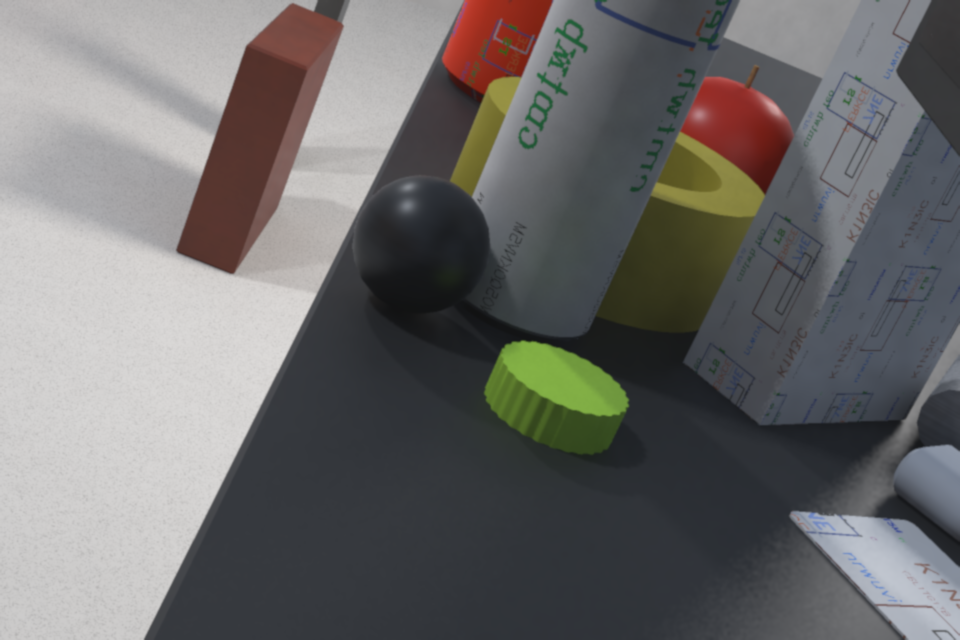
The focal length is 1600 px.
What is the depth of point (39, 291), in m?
1.944
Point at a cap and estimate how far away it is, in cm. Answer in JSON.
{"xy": [556, 397], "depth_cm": 45.5}
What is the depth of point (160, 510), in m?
1.625
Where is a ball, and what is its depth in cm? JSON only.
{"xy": [421, 244], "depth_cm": 47.7}
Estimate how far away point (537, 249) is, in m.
0.504
